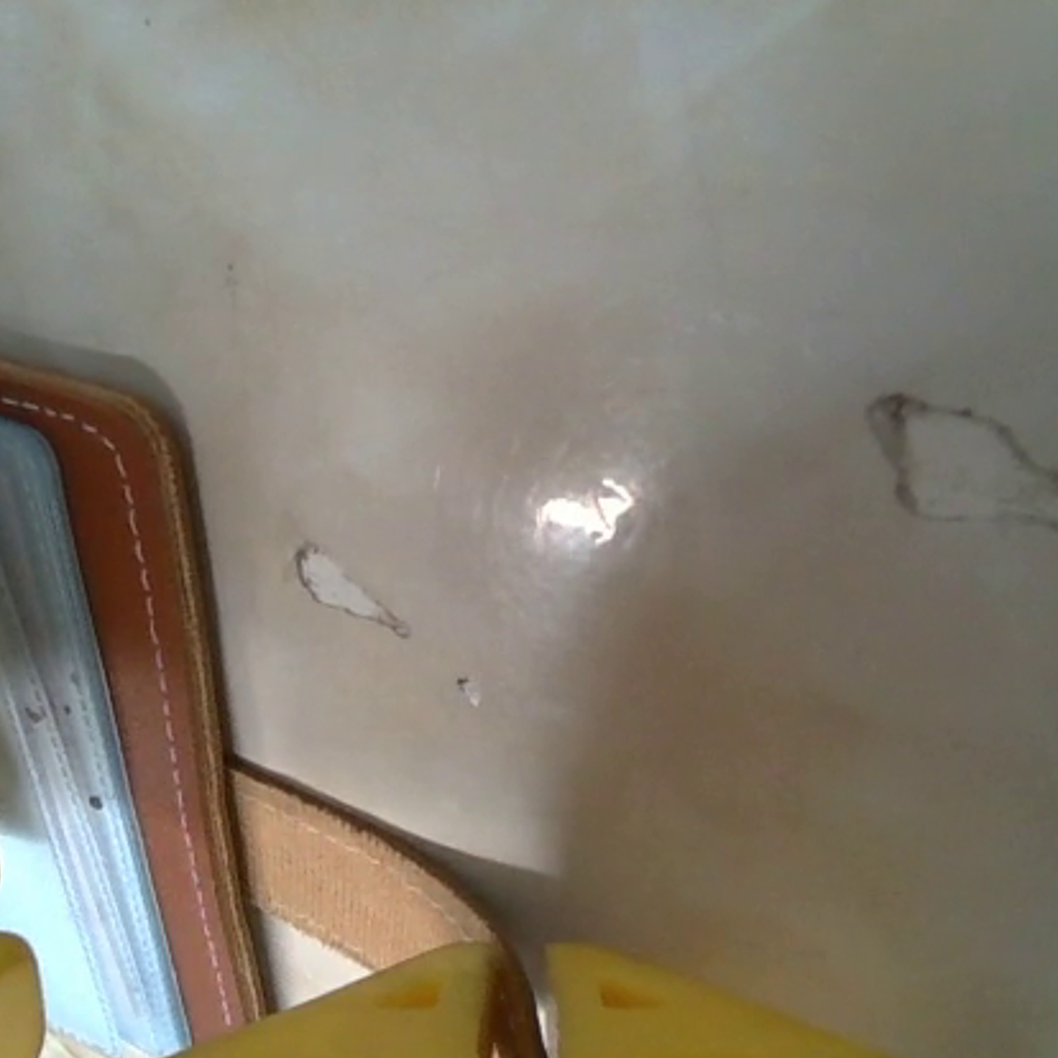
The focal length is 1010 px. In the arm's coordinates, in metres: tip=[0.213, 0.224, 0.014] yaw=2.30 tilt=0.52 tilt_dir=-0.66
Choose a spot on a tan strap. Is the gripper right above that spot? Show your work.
Tan strap: at (369, 895)
Spot straight below the gripper: (556, 945)
Offset right in the image ≈ -0.021 m
Offset up in the image ≈ -0.003 m
Image right, in the arm's axes = (cos(yaw), sin(yaw)) = (cos(2.30), sin(2.30)) = (-0.666, 0.746)
Image up, in the arm's axes = (-sin(yaw), cos(yaw)) = (-0.746, -0.666)
Move = offset right × image right + offset up × image up = -0.021 × (-0.666, 0.746) + (-0.003) × (-0.746, -0.666) = (0.016, -0.014) m
Goal = tip + move = (0.213, 0.224) + (0.016, -0.014) = (0.229, 0.210) m
Distance to move = √(0.016² + (-0.014)²) = 0.021 m
Lined up (within 0.02 m)? 0.021 ≥ 0.02, so no
